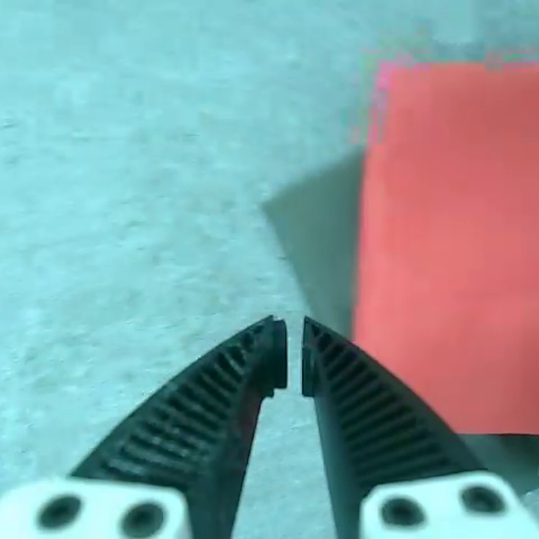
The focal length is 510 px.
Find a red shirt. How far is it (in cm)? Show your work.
Location: (514, 248)
Endpoints: (518, 67), (518, 432)
Apparent span = 432 - 67 = 365 px
Real span ≈ 13.1 cm
Depth = focal length · real span / apparent span = 510 · 13.1 / 365 = 18.3 cm
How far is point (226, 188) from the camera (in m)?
0.24
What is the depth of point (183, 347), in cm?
24.6
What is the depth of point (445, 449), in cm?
8.9
